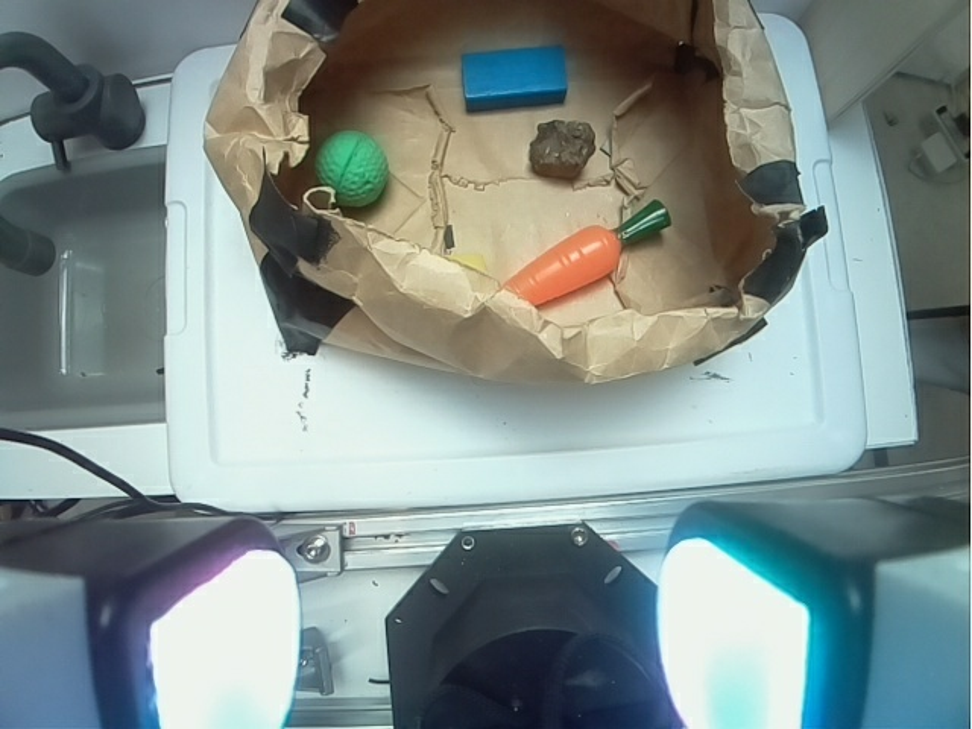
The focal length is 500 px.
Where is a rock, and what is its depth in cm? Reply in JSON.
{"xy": [564, 148], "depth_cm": 28.7}
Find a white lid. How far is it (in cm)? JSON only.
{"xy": [503, 426], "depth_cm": 29.6}
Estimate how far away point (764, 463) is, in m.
0.289
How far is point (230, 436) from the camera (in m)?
0.298
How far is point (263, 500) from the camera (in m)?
0.294
